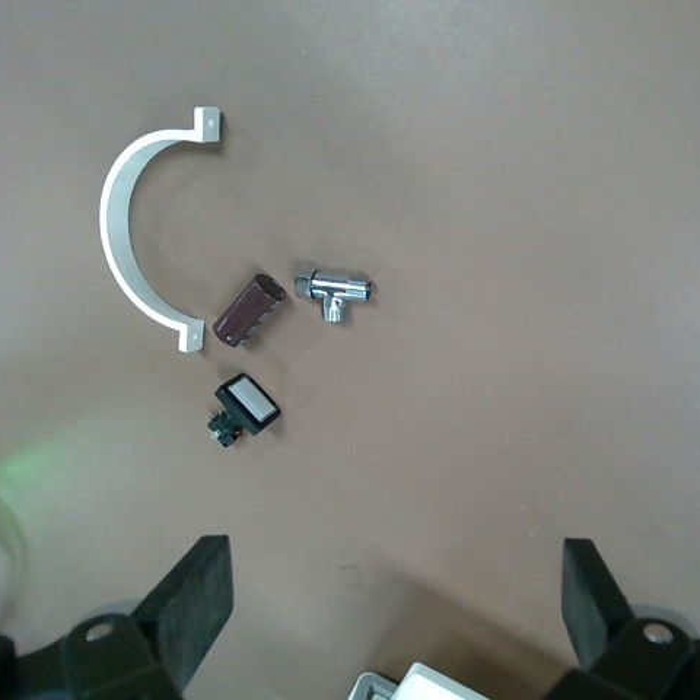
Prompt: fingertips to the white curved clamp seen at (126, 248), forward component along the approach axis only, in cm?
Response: 33.4

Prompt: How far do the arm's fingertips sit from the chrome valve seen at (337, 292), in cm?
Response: 30.7

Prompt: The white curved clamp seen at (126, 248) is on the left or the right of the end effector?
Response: left

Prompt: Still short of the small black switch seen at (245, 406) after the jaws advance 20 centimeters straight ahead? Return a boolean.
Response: True

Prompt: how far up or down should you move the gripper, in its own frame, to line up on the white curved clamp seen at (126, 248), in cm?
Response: up 12.7

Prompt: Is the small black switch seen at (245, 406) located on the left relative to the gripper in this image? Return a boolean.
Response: True

